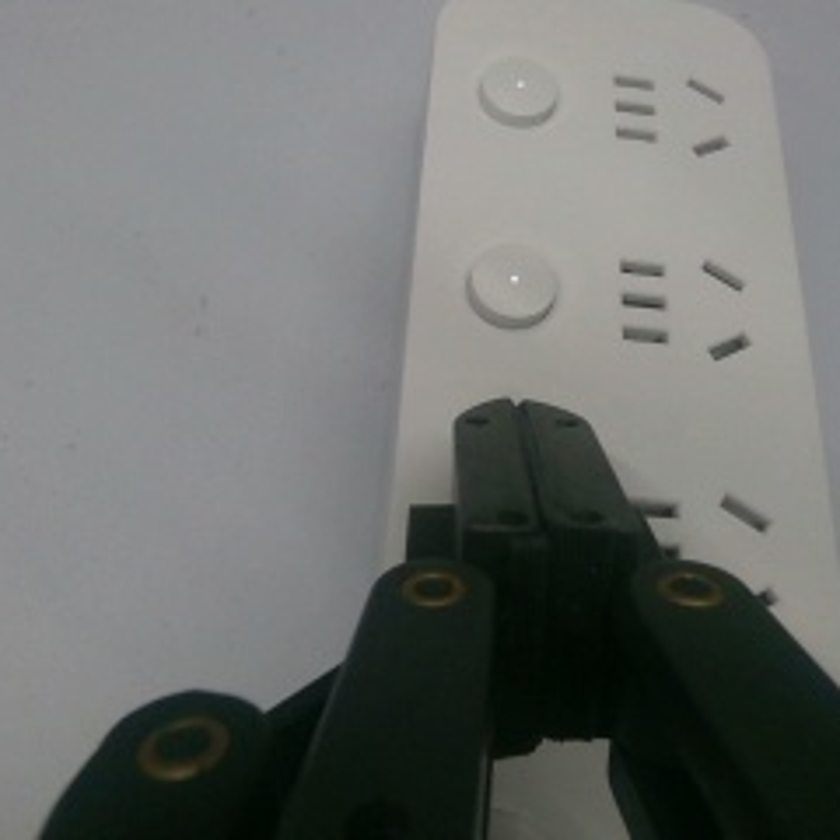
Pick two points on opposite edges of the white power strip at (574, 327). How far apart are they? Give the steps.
Real size: about 6.5 cm
Opposite edges: (411, 311), (808, 350)
Apparent size = sqrt((808 - 411)^2 + (350 - 311)^2) = 399 px
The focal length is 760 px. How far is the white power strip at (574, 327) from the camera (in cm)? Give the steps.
Depth = focal length * real size / apparent size = 760 * 6.5 / 399 = 12.4 cm
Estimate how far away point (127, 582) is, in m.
0.131
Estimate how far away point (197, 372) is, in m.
0.147
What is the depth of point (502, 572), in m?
0.073
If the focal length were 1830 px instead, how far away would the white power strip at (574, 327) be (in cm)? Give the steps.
Depth = focal length * real size / apparent size = 1830 * 6.5 / 399 = 29.8 cm
